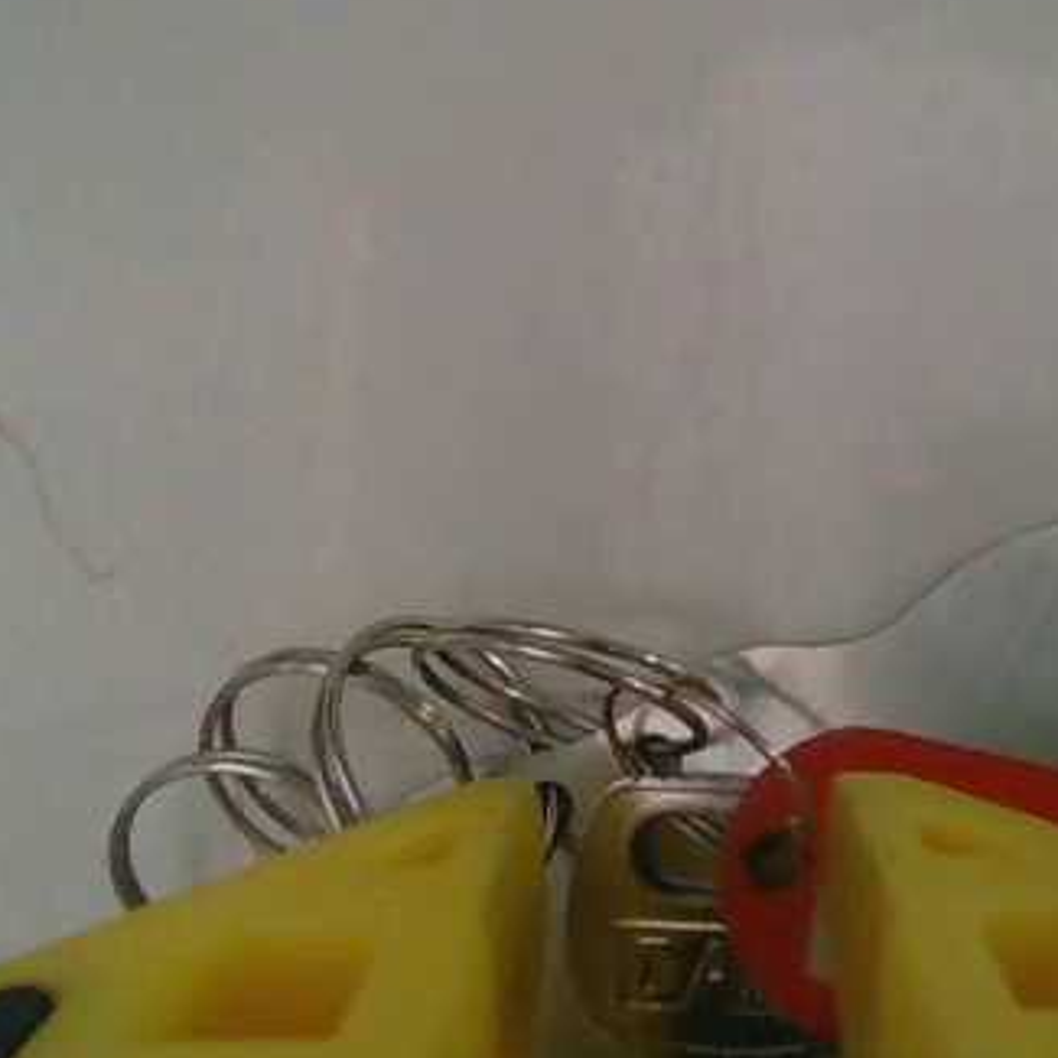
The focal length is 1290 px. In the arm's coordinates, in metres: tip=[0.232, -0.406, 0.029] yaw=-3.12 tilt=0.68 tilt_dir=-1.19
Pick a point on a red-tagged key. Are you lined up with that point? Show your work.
Red-tagged key: at (766, 877)
Going straight down, the gripper lands at: (684, 838)
Gap right in the image: about 0.006 m
Gap up in the image: about -0.002 m
Image right, in the arm's axes = (cos(yaw), sin(yaw)) = (cos(-3.12), sin(-3.12)) = (-1.000, -0.022)
Image up, in the arm's axes = (-sin(yaw), cos(yaw)) = (0.022, -1.000)
Move = gap right * image right + gap up * image up = 0.006 * (-1.000, -0.022) + (-0.002) * (0.022, -1.000) = (-0.006, 0.002) m
Target = tip + move = (0.232, -0.406) + (-0.006, 0.002) = (0.226, -0.404) m
Length of the move = sqrt((-0.006)^2 + 0.002^2) = 0.006 m
Lined up (within 0.02 m)? 0.006 < 0.02, so yes
